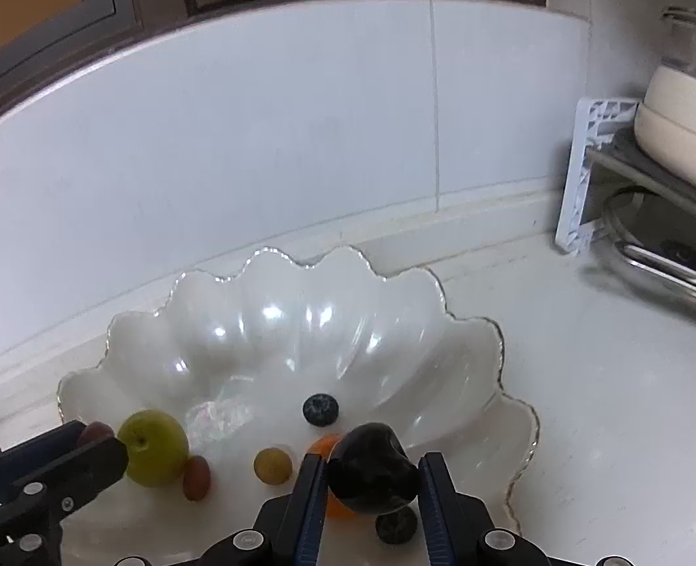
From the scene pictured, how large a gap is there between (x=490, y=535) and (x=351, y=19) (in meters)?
0.31

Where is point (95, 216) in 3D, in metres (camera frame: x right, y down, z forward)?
(-0.193, -0.060, 0.262)

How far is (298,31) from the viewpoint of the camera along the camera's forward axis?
9.59 inches

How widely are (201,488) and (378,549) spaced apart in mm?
111

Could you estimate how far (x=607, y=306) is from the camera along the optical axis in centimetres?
30.8

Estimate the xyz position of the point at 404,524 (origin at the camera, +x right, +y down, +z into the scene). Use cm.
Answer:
(2.7, 11.8, 17.1)

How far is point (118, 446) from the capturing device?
0.12 meters

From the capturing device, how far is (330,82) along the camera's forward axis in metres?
0.27

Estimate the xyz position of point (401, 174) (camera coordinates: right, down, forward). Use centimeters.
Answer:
(4.4, -9.5, 33.8)

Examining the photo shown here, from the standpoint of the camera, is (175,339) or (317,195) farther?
(317,195)

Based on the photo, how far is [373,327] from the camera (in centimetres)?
26.8

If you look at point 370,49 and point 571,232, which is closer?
point 370,49

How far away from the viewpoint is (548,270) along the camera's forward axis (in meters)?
0.36

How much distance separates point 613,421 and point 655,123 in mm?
236

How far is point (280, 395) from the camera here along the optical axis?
265mm

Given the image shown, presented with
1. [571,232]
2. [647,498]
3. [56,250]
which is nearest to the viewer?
[647,498]

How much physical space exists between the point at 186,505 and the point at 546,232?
427 millimetres

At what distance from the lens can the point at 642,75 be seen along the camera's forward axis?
33.4 centimetres

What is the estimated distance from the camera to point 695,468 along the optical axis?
6.81 inches

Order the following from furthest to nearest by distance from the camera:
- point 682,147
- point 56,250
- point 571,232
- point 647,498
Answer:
1. point 571,232
2. point 56,250
3. point 682,147
4. point 647,498

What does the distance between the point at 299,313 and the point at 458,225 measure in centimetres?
18.0

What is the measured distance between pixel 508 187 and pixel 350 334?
23.3 cm

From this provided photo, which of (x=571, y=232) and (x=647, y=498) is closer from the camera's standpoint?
(x=647, y=498)
